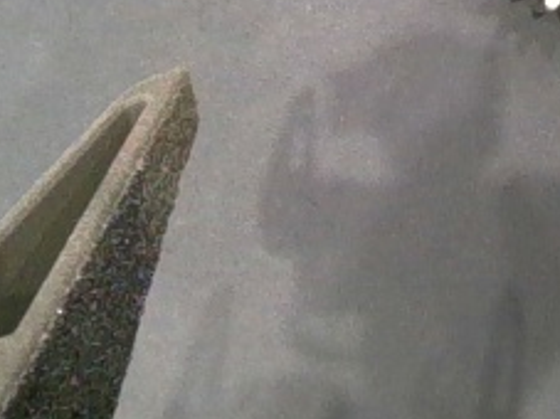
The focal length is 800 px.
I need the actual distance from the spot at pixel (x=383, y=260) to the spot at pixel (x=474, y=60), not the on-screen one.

Around 8 cm.

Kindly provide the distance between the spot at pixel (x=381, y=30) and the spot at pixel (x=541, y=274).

Around 10 cm.

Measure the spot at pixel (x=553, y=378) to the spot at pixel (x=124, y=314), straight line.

Around 22 cm.

